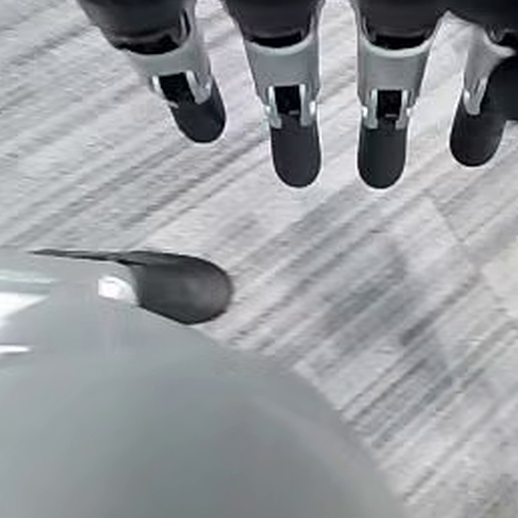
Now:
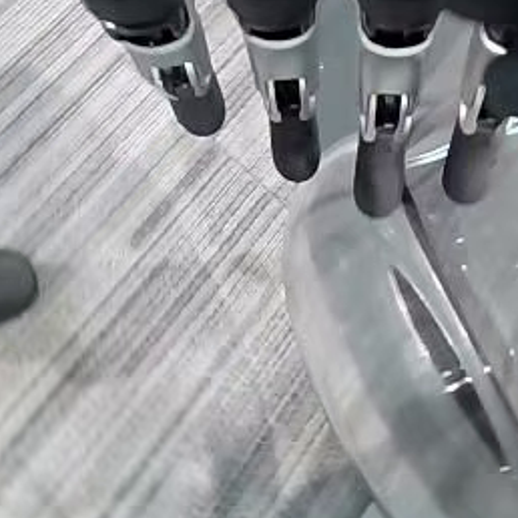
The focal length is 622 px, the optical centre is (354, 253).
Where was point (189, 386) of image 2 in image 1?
[417, 473]
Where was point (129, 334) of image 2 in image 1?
[386, 417]
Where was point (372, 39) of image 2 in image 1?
on the gripper
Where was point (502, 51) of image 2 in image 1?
on the gripper
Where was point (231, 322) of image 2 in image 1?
[461, 426]
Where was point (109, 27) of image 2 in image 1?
on the gripper
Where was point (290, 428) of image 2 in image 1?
out of view
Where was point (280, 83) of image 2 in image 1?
on the gripper
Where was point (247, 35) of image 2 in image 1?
on the gripper
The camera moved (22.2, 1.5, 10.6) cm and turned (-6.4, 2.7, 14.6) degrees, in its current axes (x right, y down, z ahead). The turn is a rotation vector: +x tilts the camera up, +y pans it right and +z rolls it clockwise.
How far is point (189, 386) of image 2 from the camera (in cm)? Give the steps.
In image 1: (417, 473)
Lens distortion: small
Corrected for the turn = (417, 473) rotated by (6.4, -2.7, -14.6) degrees = (429, 379)
Shift in x = 429 - 189 = 240 px
Pixels from centre = 429 - 354 = 75 px
Depth = (focal length · move right - pixels from centre · move ahead) / shift = (622 · 22.2 - 75 · 10.6) / 240 = (13808.4 - 795) / 240 = 13013.4 / 240 = 54.2 cm
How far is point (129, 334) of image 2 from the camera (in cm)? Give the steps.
In image 1: (386, 417)
Lens distortion: small
Corrected for the turn = (386, 417) rotated by (6.4, -2.7, -14.6) degrees = (387, 336)
Shift in x = 387 - 129 = 258 px
Pixels from centre = 387 - 354 = 33 px
Depth = (focal length · move right - pixels from centre · move ahead) / shift = (622 · 22.2 - 33 · 10.6) / 258 = (13808.4 - 349.8) / 258 = 13458.6 / 258 = 52.2 cm
